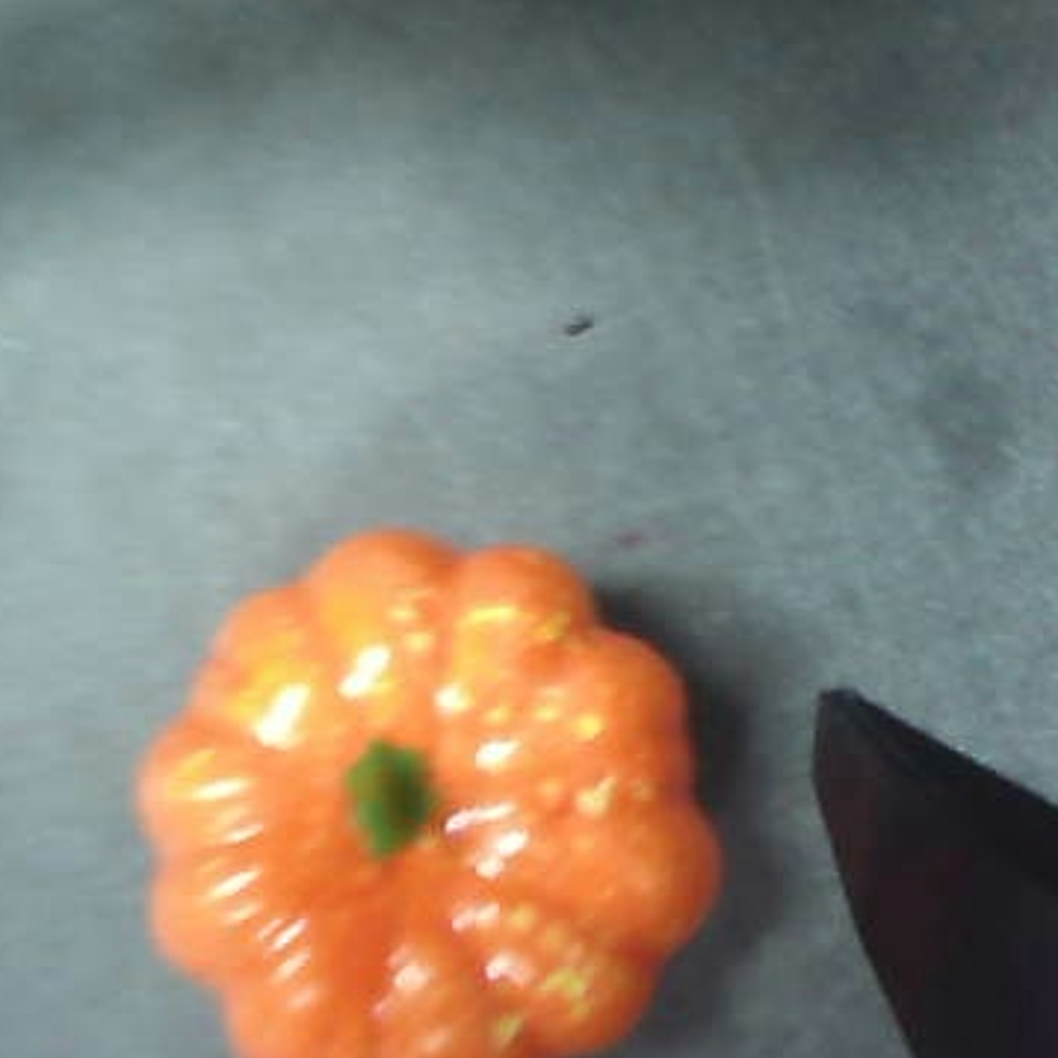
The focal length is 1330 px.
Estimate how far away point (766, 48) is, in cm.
26.2
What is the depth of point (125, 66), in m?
0.289
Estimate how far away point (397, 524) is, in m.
0.244
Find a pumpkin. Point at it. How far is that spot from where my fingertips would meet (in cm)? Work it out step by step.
Where the fingertips would meet: at (344, 738), depth ≈ 12.3 cm
Pumpkin: at (424, 826), depth ≈ 18.1 cm
Ahead = object depth - fingertip depth = 18.1 - 12.3 = 5.8 cm
Right of the fingertips ≈ 1.1 cm
Down from the fingertips ≈ 2.6 cm
Distance = √(ahead² + right² + down²) = √(5.8² + 1.1² + 2.6²) = 6.5 cm
